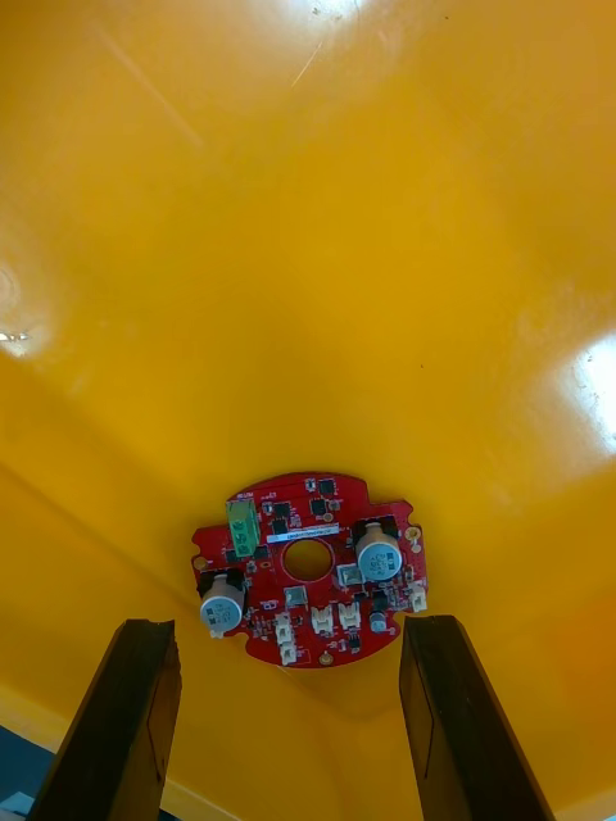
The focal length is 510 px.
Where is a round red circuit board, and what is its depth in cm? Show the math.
Location: (309, 566)
Endpoints: (196, 578), (425, 562)
Size in the image = sqrt((425 - 196)^2 + (578 - 562)^2) = 230 px
Real size ≈ 9.1 cm
Depth = focal length * real size / size in the image = 510 * 9.1 / 230 = 20.2 cm
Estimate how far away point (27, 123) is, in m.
0.14
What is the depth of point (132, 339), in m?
0.17
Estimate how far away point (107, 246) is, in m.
0.15
